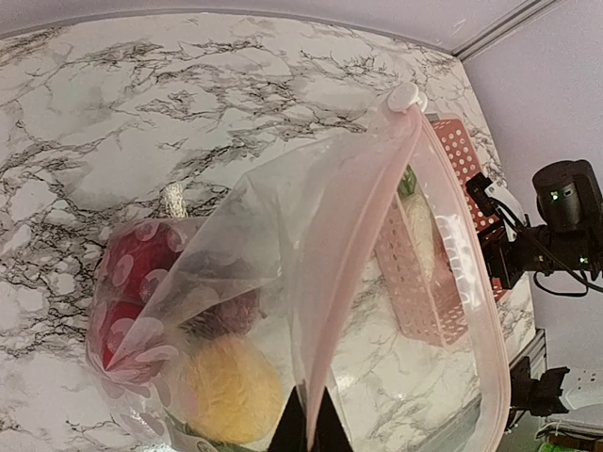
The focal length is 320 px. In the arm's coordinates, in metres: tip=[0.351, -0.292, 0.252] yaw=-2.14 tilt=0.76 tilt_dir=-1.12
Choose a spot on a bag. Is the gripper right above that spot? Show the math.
Bag: at (203, 367)
Where the gripper would land: (230, 345)
Error right in the image ≈ -0.018 m
Error up in the image ≈ -0.014 m
Image right, in the arm's axes = (cos(yaw), sin(yaw)) = (cos(-2.14), sin(-2.14)) = (-0.539, -0.842)
Image up, in the arm's axes = (-sin(yaw), cos(yaw)) = (0.842, -0.539)
Move = error right · image right + error up · image up = -0.018 · (-0.539, -0.842) + (-0.014) · (0.842, -0.539) = (-0.002, 0.023) m
Target = tip + move = (0.351, -0.292) + (-0.002, 0.023) = (0.349, -0.269) m
Length of the move = √((-0.002)² + 0.023²) = 0.023 m
Lined up (within 0.02 m)? 0.023 ≥ 0.02, so no
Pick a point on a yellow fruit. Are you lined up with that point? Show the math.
Yellow fruit: at (233, 380)
Where the gripper would land: (230, 345)
Error right in the image ≈ -0.001 m
Error up in the image ≈ -0.021 m
Image right, in the arm's axes = (cos(yaw), sin(yaw)) = (cos(-2.14), sin(-2.14)) = (-0.539, -0.842)
Image up, in the arm's axes = (-sin(yaw), cos(yaw)) = (0.842, -0.539)
Move = error right · image right + error up · image up = -0.001 · (-0.539, -0.842) + (-0.021) · (0.842, -0.539) = (-0.017, 0.012) m
Target = tip + move = (0.351, -0.292) + (-0.017, 0.012) = (0.334, -0.280) m
Length of the move = √((-0.017)² + 0.012²) = 0.021 m
Lined up (within 0.02 m)? 0.021 ≥ 0.02, so no
